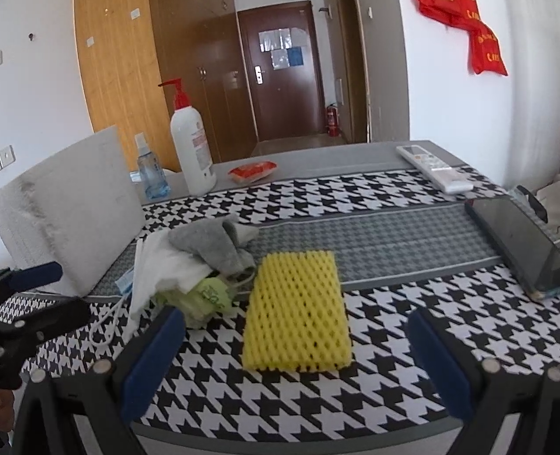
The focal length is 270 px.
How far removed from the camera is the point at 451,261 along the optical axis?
0.209 metres

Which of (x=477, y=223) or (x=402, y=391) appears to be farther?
(x=477, y=223)

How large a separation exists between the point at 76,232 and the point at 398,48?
58.80 inches

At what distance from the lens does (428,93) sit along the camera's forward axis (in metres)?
1.078

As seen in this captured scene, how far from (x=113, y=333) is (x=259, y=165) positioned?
32.7 centimetres

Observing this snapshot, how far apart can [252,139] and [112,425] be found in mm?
3748

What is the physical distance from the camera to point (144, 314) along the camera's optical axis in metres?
0.220

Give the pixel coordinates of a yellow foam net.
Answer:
(297, 311)

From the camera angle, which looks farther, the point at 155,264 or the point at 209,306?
the point at 155,264

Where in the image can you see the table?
(383,451)

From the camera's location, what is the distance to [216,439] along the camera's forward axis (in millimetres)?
120

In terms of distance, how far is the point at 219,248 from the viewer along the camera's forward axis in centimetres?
20.5

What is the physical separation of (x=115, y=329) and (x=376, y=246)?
265 millimetres

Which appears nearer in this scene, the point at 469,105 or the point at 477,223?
the point at 477,223

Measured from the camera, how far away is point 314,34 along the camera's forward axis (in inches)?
118.38

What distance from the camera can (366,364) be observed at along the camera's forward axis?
5.90 inches

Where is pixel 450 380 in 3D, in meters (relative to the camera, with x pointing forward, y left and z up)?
(0.062, -0.053, -0.048)

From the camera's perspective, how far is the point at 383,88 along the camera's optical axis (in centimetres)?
147.0

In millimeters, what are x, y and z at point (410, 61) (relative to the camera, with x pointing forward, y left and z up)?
(1008, -618, 813)
